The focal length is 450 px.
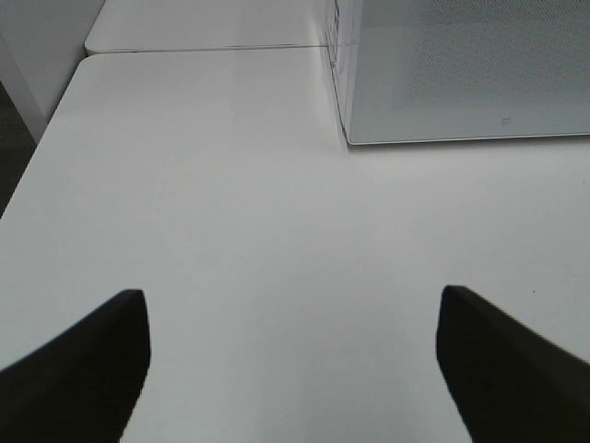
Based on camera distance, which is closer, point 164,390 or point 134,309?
point 134,309

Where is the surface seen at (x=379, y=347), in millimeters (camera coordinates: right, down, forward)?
(71, 120, 376)

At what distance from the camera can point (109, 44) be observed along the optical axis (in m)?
0.717

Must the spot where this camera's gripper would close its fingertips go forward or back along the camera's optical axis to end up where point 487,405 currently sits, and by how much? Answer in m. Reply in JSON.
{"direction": "back", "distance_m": 0.025}

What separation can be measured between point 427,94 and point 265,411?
0.344 meters

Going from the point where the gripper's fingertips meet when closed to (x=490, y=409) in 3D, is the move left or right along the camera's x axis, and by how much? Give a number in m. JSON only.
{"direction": "right", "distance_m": 0.041}

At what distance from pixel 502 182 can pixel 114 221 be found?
41.9 centimetres

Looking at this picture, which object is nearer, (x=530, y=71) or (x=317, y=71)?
(x=530, y=71)

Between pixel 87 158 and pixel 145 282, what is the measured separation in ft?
0.666

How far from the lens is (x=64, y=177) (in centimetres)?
51.8

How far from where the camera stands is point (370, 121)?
0.497 metres

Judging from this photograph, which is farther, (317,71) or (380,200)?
(317,71)

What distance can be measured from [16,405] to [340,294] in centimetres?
35.6

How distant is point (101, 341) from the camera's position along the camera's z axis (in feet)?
0.305

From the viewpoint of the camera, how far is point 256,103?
61.1 centimetres

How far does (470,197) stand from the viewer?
489mm

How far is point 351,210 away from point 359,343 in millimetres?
148

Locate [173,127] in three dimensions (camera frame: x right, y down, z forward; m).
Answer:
(-0.151, -0.093, 0.578)

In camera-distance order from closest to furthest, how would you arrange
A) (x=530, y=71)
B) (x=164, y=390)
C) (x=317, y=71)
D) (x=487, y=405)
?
(x=487, y=405)
(x=164, y=390)
(x=530, y=71)
(x=317, y=71)

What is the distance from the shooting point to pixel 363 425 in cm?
33.5

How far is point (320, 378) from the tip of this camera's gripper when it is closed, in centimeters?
26.2

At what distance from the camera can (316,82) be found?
643 millimetres

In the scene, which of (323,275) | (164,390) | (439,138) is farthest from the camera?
(439,138)

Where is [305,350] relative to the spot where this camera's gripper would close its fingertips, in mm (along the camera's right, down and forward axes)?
(10, 90, 254)

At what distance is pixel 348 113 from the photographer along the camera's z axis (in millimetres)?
501

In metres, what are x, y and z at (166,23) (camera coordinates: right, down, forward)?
(-0.211, -0.296, 0.762)

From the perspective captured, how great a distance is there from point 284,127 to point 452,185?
214 mm
